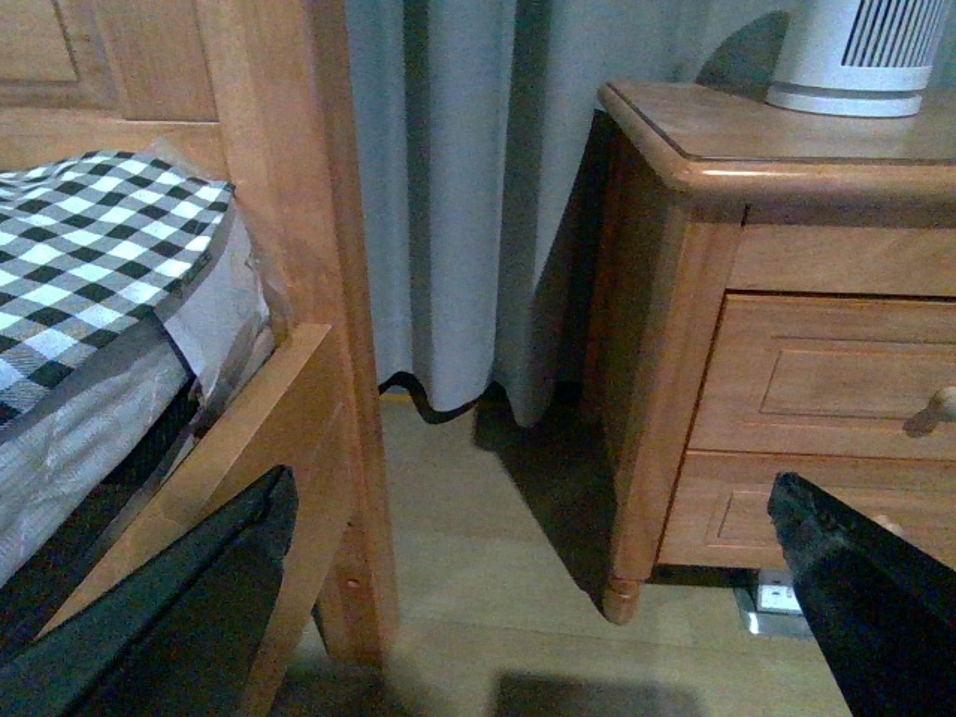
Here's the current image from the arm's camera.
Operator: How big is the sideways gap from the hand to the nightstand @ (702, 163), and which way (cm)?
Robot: 12.7 right
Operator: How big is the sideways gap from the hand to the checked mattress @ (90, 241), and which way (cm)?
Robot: 17.9 left
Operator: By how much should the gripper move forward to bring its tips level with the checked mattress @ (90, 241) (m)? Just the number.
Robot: 0.175
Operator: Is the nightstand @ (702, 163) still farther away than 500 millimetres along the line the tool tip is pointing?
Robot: no
